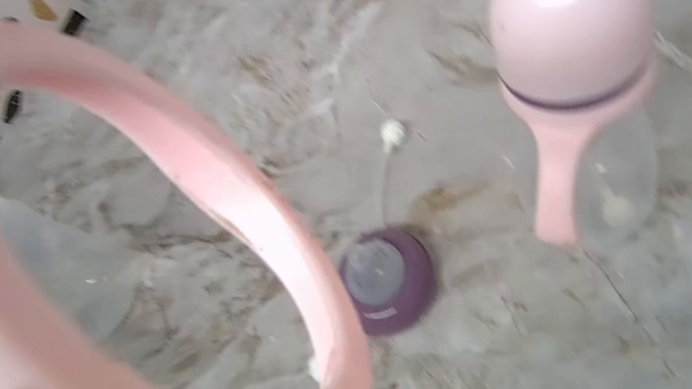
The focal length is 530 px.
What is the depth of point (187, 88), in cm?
58.3
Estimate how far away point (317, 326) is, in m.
0.111
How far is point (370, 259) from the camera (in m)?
0.345
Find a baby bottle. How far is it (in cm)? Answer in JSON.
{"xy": [569, 11], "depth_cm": 20.6}
